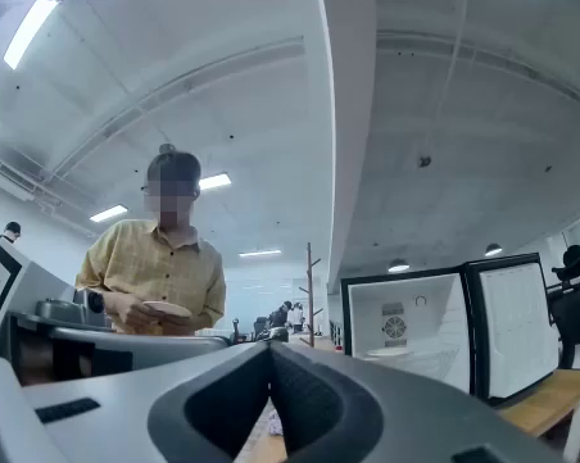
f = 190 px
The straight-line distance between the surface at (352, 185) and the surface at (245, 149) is 1.90 m.
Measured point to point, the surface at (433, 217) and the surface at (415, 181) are 1.51 m apart.
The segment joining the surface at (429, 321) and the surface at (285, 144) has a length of 2.74 m.
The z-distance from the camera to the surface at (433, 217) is 4.09 m.
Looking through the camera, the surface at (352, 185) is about 1.53 m away.
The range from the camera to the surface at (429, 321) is 0.62 m.
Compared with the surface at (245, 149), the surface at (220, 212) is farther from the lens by 1.36 m.
